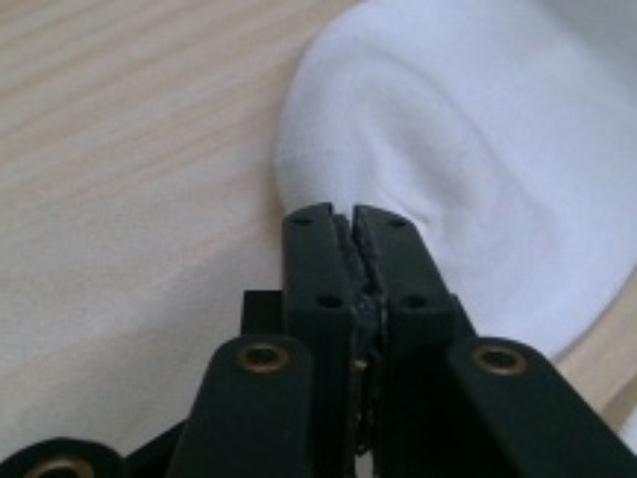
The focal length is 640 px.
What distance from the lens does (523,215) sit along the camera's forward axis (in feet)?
0.393

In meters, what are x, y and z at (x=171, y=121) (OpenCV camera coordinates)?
(-0.031, -0.025, 0.132)

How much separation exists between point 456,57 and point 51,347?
0.103 meters

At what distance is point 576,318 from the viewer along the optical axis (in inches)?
4.84

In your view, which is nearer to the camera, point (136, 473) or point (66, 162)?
point (136, 473)

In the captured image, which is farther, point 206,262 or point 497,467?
point 206,262

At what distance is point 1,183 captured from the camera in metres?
0.118

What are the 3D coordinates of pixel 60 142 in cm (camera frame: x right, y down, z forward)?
(-5.2, -1.9, 12.4)

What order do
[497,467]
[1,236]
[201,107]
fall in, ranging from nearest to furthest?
[497,467] < [1,236] < [201,107]

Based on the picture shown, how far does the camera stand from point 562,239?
0.123 meters

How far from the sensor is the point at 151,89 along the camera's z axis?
13.4 centimetres

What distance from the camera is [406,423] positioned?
76 mm

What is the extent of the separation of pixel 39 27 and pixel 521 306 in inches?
4.50

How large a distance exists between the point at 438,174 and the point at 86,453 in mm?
77

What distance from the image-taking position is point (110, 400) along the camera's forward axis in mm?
105

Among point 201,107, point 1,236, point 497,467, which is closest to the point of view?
point 497,467

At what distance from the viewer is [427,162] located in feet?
0.381

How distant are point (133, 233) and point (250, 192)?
0.024m

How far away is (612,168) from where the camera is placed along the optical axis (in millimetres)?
144

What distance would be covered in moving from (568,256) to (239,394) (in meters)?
0.082

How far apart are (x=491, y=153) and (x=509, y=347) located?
0.059m

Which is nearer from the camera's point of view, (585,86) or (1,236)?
(1,236)

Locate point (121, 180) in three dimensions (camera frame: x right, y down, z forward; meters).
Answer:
(-0.039, -0.012, 0.123)
